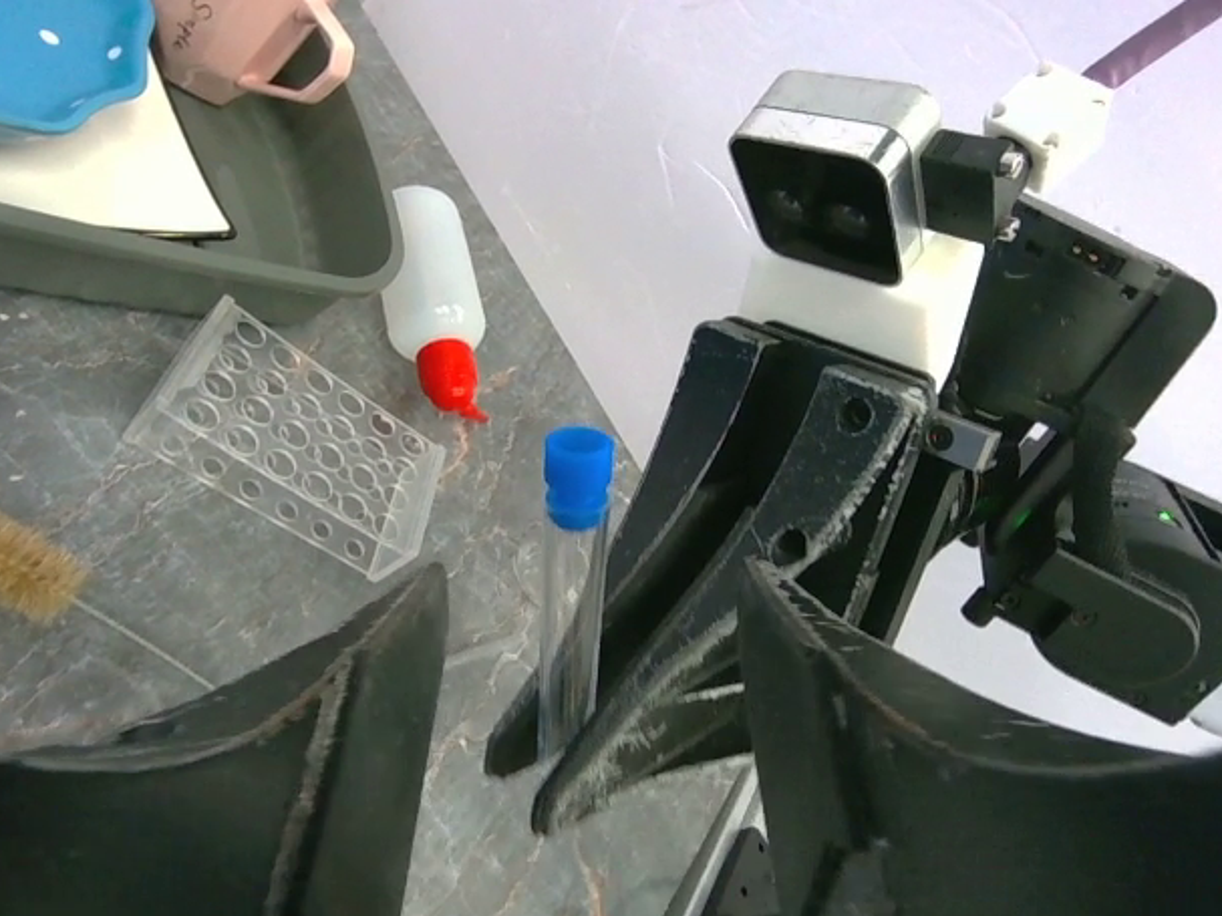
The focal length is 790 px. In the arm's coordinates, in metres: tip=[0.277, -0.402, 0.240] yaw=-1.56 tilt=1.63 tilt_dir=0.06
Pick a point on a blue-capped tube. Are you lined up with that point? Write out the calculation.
Blue-capped tube: at (578, 453)
Spot straight below the gripper: (583, 589)
Error right in the picture ≈ -0.020 m
Error up in the picture ≈ 0.010 m
Picture right, in the arm's axes = (cos(yaw), sin(yaw)) = (cos(-1.56), sin(-1.56)) = (0.011, -1.000)
Picture up, in the arm's axes = (-sin(yaw), cos(yaw)) = (1.000, 0.011)
Move = error right × picture right + error up × picture up = -0.020 × (0.011, -1.000) + 0.010 × (1.000, 0.011) = (0.010, 0.020) m
Goal = tip + move = (0.277, -0.402) + (0.010, 0.020) = (0.287, -0.382) m
Length of the move = √(0.010² + 0.020²) = 0.022 m
Lined up (within 0.02 m)? 0.022 ≥ 0.02, so no
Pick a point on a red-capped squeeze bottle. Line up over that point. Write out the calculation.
Red-capped squeeze bottle: at (435, 317)
Spot straight below the gripper: (583, 589)
Error right in the picture ≈ 0.037 m (measured parallel to the ground, though from here the point appears left of the landing spot)
Error up in the picture ≈ 0.303 m
Picture right, in the arm's axes = (cos(yaw), sin(yaw)) = (cos(-1.56), sin(-1.56)) = (0.011, -1.000)
Picture up, in the arm's axes = (-sin(yaw), cos(yaw)) = (1.000, 0.011)
Move = error right × picture right + error up × picture up = 0.037 × (0.011, -1.000) + 0.303 × (1.000, 0.011) = (0.303, -0.034) m
Goal = tip + move = (0.277, -0.402) + (0.303, -0.034) = (0.580, -0.436) m
Length of the move = √(0.303² + (-0.034)²) = 0.305 m
Lined up before moving (within 0.02 m)? 0.305 ≥ 0.02, so no
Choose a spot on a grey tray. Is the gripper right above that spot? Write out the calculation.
Grey tray: at (292, 172)
Spot straight below the gripper: (583, 589)
Error right in the picture ≈ -0.064 m
Error up in the picture ≈ 0.384 m
Picture right, in the arm's axes = (cos(yaw), sin(yaw)) = (cos(-1.56), sin(-1.56)) = (0.011, -1.000)
Picture up, in the arm's axes = (-sin(yaw), cos(yaw)) = (1.000, 0.011)
Move = error right × picture right + error up × picture up = -0.064 × (0.011, -1.000) + 0.384 × (1.000, 0.011) = (0.383, 0.068) m
Goal = tip + move = (0.277, -0.402) + (0.383, 0.068) = (0.660, -0.334) m
Length of the move = √(0.383² + 0.068²) = 0.389 m
Lined up (within 0.02 m)? 0.389 ≥ 0.02, so no
